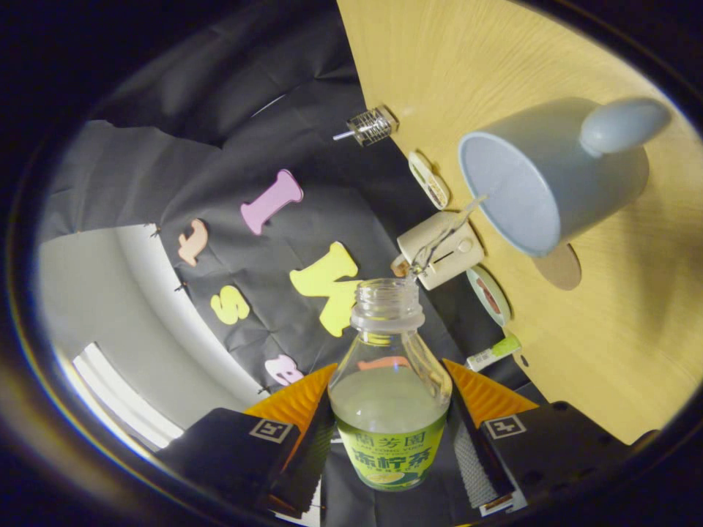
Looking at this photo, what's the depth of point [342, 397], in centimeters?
9.0 centimeters from the camera.
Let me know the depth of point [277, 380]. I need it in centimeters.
I'd say 110.6 centimeters.
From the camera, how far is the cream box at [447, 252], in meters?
The depth is 0.451 meters.
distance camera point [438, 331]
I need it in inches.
Around 31.4 inches.
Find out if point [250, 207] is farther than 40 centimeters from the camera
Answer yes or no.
Yes
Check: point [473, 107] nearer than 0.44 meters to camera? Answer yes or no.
Yes
